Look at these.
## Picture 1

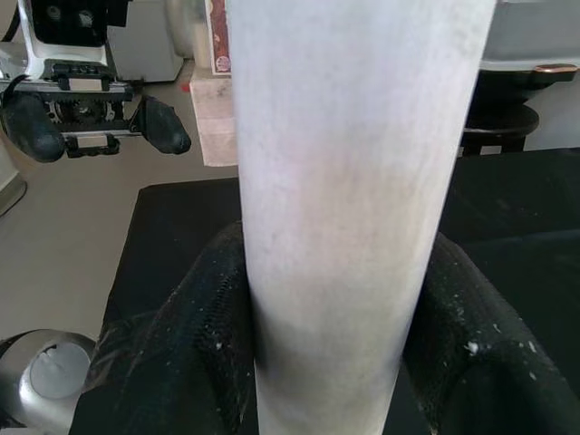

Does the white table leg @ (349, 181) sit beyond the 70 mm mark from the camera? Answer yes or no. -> No
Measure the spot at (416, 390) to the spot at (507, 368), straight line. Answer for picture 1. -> About 21 mm
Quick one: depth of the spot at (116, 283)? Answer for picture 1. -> About 348 mm
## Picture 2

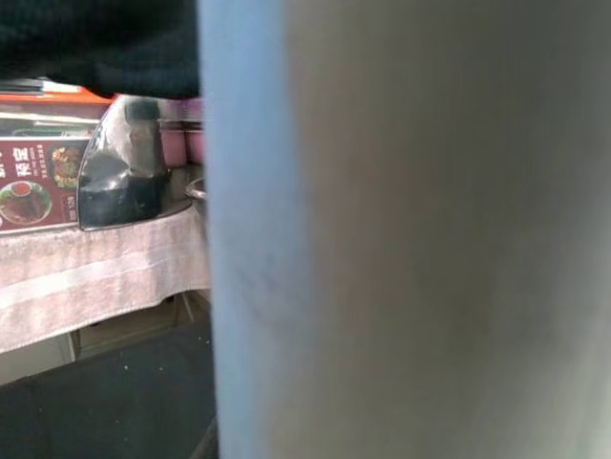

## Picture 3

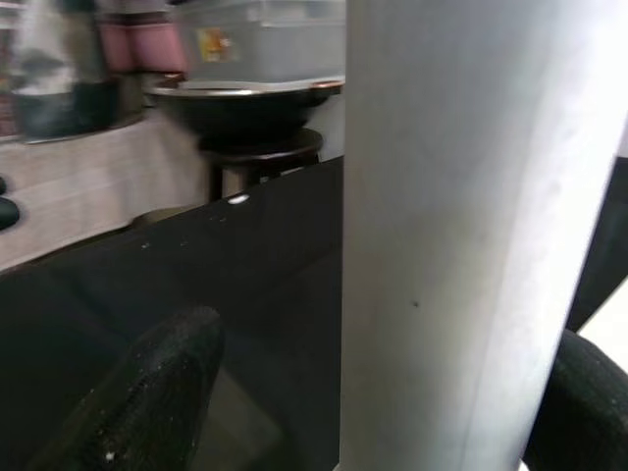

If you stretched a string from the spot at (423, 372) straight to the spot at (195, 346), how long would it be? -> About 44 mm
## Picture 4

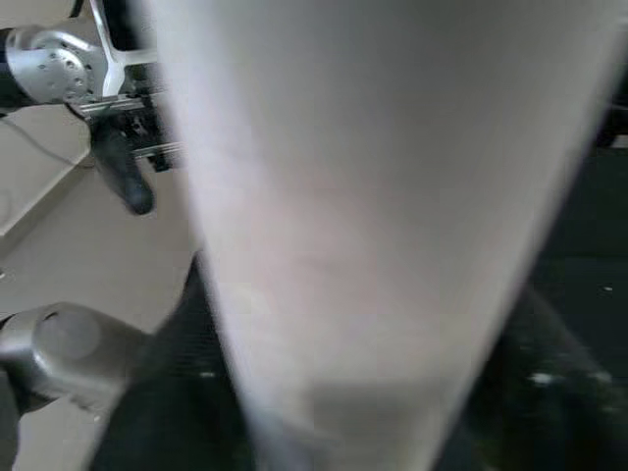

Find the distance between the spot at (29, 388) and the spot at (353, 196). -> About 409 mm
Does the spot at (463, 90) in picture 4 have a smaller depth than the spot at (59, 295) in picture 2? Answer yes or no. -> Yes
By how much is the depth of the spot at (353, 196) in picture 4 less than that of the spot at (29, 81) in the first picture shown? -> 184 mm
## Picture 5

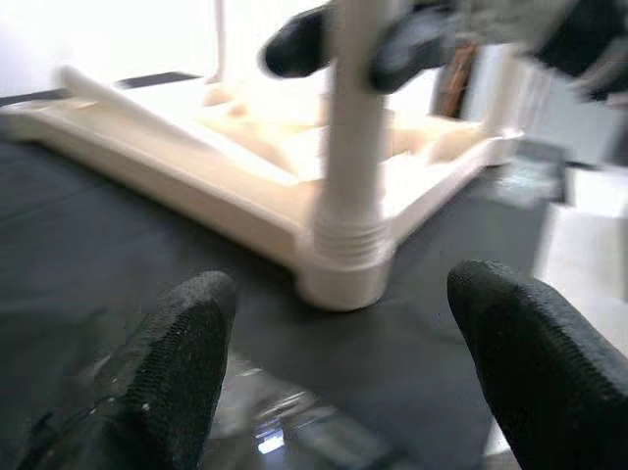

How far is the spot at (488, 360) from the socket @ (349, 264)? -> About 177 mm
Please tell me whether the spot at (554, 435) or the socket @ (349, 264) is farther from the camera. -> The socket @ (349, 264)
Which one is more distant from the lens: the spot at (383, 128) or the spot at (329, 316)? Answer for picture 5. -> The spot at (329, 316)
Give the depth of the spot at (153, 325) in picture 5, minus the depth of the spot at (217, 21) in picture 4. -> 28 mm
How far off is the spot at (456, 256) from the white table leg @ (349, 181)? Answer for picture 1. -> About 32 mm
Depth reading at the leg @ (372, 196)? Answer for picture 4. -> About 51 mm
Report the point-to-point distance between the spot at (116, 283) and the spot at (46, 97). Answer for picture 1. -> About 180 mm
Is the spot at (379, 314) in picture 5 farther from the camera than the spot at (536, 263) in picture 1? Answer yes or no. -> No
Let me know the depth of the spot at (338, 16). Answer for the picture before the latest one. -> About 42 mm
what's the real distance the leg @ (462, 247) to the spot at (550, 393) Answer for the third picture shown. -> About 38 mm
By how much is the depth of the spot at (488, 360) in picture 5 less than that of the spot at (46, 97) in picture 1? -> 156 mm
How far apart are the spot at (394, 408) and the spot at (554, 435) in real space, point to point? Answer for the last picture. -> About 161 mm
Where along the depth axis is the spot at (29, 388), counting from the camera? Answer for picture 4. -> About 342 mm
